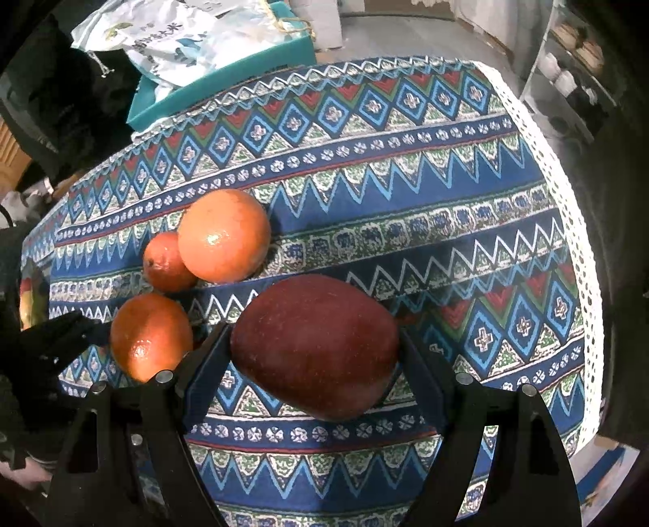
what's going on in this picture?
a black gripper is around a dark red, mango-like fruit above a round table covered with a blue cloth, with three oranges next to it.

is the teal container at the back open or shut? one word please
open

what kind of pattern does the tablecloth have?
rows of zigzags, diamonds and small flowers

Calculate the distance from the teal box at x=227, y=68 to point x=123, y=246. Round it. Don't use digits.
thirty centimetres

Tell me the distance from the viewpoint to the dark red apple at x=316, y=345. Round it. Don't use digits.
nine centimetres

